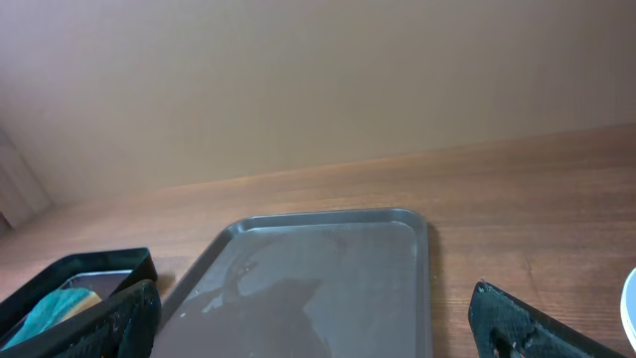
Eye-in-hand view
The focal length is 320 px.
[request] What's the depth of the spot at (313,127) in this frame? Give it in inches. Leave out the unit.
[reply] 24.6
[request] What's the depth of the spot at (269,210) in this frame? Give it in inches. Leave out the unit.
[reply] 21.7
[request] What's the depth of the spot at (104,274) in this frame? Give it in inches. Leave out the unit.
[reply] 19.1
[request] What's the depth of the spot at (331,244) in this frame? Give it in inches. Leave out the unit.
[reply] 16.4
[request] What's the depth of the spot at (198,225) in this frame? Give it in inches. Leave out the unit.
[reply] 22.4
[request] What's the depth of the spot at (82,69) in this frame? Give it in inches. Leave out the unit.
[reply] 26.9
